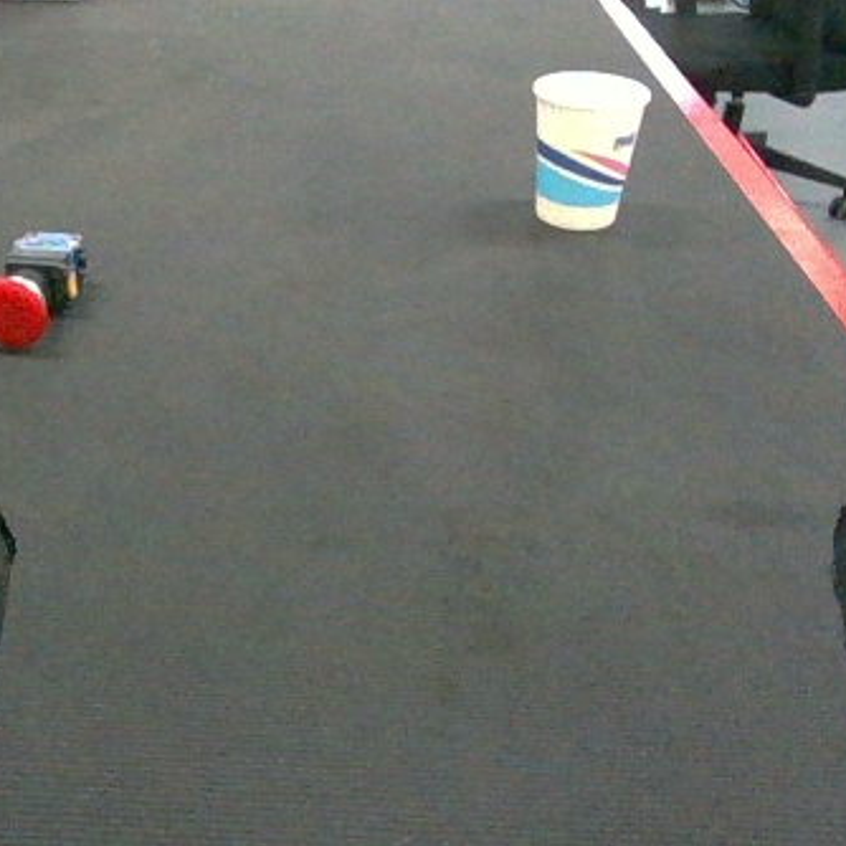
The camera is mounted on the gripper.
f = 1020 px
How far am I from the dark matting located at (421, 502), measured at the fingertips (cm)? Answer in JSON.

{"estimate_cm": 34.9}

